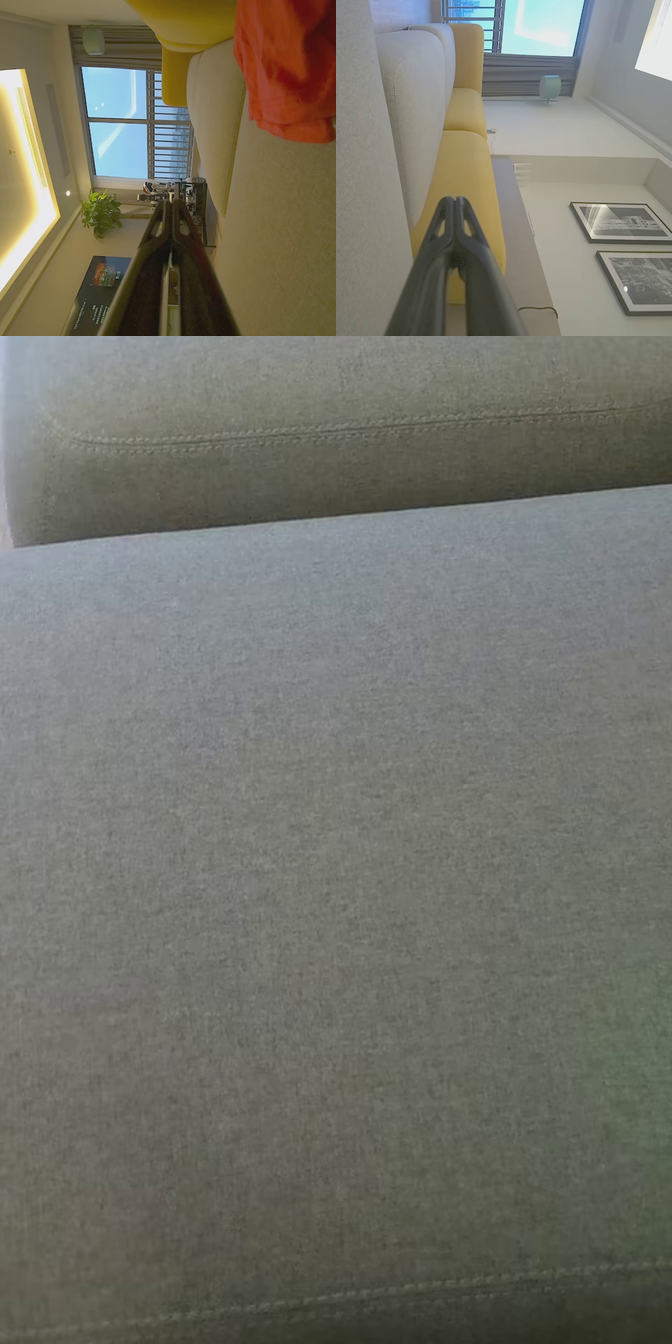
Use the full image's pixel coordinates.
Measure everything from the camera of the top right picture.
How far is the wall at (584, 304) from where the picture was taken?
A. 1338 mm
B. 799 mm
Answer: A.
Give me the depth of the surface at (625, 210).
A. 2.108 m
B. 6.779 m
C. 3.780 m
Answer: A.
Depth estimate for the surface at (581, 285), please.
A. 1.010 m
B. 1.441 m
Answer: B.
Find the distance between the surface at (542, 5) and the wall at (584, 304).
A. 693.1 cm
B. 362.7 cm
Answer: B.
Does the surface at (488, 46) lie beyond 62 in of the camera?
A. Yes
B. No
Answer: A.
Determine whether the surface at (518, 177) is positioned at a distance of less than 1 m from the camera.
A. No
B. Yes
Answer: A.
